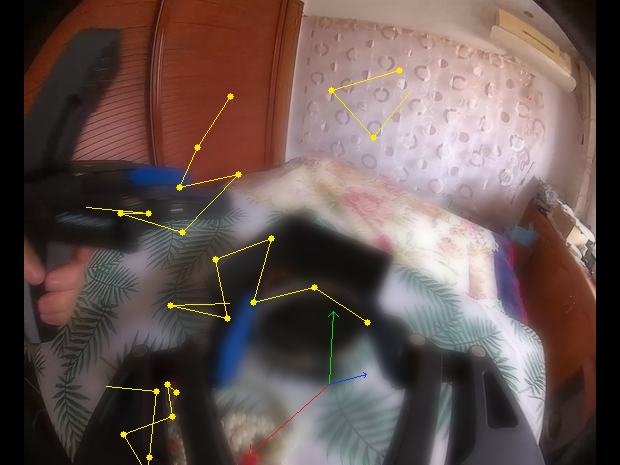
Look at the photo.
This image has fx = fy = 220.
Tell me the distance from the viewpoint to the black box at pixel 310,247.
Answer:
24.9 centimeters
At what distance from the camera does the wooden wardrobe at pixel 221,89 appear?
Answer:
76.8 centimeters
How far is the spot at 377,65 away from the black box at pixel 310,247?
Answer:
198.9 centimeters
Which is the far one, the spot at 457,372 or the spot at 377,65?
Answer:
the spot at 377,65
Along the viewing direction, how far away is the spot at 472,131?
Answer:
126.7 centimeters
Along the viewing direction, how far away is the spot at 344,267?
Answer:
23.6 centimeters
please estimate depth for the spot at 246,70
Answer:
81.5 centimeters
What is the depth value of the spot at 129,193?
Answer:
6.7 centimeters
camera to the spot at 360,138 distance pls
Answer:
184.8 centimeters
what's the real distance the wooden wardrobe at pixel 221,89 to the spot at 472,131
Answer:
182.6 centimeters
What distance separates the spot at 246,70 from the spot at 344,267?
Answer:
110.3 centimeters
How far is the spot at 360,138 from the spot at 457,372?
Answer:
209.3 centimeters
